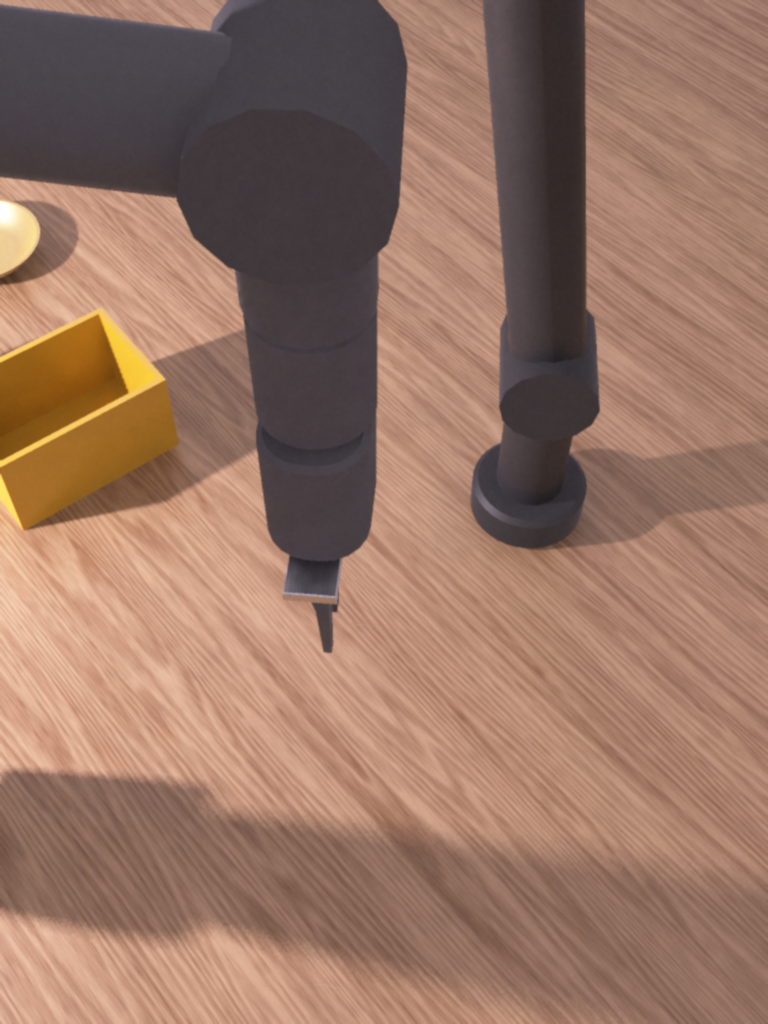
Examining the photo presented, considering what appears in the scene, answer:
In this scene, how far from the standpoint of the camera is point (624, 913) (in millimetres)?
776

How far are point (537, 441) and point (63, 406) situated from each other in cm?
41.6

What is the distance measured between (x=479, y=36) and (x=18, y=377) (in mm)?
698

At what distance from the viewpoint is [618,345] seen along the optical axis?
1.073 meters

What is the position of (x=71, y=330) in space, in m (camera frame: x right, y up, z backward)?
(-0.252, 0.147, -0.974)

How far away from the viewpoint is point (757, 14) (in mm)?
1382

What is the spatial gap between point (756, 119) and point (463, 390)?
50.0 cm

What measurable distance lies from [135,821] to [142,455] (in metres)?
0.308

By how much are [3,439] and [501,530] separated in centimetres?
41.9

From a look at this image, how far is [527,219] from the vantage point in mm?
703

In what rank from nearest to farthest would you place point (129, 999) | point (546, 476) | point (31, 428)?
1. point (129, 999)
2. point (546, 476)
3. point (31, 428)

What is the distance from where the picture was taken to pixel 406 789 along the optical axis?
825 millimetres

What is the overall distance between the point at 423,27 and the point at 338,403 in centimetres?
106.4

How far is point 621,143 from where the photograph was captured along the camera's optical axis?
4.075ft

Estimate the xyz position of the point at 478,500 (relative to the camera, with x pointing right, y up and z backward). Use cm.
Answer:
(7.3, 0.9, -93.2)

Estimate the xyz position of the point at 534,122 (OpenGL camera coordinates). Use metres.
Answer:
(0.081, 0.209, -0.649)

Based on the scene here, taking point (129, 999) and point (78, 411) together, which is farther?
point (78, 411)

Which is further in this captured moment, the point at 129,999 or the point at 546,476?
the point at 546,476

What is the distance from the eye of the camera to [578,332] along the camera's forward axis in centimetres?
78.7

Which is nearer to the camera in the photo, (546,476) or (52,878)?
(52,878)

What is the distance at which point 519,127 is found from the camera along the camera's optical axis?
654mm

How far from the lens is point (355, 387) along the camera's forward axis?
429 mm

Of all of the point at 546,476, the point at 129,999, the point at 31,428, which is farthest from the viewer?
the point at 31,428
